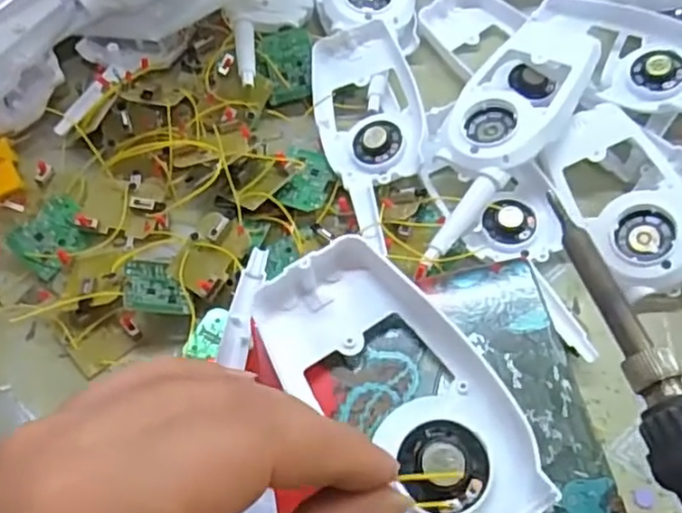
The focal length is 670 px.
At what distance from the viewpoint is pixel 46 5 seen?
0.409m

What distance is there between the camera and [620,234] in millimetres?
345

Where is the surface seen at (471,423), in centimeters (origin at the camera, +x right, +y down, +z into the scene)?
(4.3, 5.5, 21.7)

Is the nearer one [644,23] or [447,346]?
[447,346]

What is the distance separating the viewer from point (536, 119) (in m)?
0.355

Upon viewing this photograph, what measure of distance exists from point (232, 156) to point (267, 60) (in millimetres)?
82

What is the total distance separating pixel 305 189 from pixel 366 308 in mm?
147

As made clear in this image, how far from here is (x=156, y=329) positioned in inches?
13.94

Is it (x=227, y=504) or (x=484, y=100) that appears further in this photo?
(x=484, y=100)

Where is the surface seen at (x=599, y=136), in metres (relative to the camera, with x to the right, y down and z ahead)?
(0.140, -0.065, 0.362)

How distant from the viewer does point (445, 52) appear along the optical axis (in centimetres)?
42.1

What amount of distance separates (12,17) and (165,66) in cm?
9.0

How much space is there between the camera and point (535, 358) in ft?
0.757

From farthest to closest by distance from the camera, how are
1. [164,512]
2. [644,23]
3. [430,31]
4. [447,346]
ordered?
[430,31]
[644,23]
[447,346]
[164,512]

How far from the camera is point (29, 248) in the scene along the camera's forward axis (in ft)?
1.213

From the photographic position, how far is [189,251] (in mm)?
358

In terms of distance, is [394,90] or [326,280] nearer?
[326,280]

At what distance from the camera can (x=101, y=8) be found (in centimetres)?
41.2

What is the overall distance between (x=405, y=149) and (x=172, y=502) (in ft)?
0.898

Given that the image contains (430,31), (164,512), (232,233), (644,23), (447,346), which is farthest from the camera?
(430,31)

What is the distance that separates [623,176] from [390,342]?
0.205 m

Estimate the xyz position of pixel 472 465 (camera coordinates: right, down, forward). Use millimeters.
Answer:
(41, 65, 206)

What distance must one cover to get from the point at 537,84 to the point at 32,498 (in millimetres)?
364
